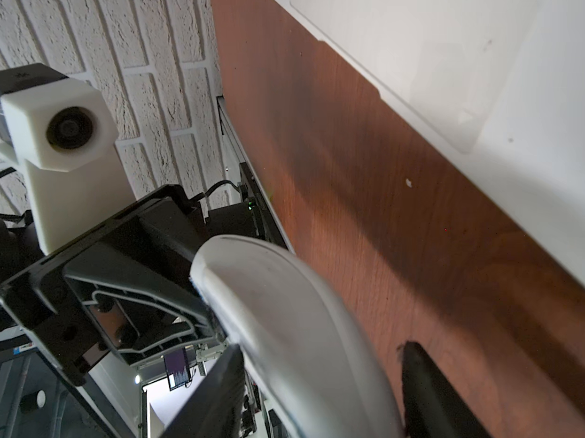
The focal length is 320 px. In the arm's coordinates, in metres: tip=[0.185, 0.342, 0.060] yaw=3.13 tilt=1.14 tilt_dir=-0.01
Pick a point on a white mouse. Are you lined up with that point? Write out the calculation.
White mouse: at (294, 335)
Where the gripper would land if it went straight down: (455, 307)
Gap right in the picture ≈ -0.003 m
Gap up in the picture ≈ 0.014 m (measured in the arm's xy plane; from this camera angle, the point appears below the landing spot)
Picture right, in the arm's axes = (cos(yaw), sin(yaw)) = (cos(3.13), sin(3.13)) = (-1.000, 0.012)
Picture up, in the arm's axes = (-sin(yaw), cos(yaw)) = (-0.012, -1.000)
Move = gap right × picture right + gap up × picture up = -0.003 × (-1.000, 0.012) + 0.014 × (-0.012, -1.000) = (0.003, -0.014) m
Goal = tip + move = (0.185, 0.342) + (0.003, -0.014) = (0.188, 0.328) m
Length of the move = √(0.003² + (-0.014)²) = 0.014 m
Lined up (within 0.02 m)? 0.014 < 0.02, so yes
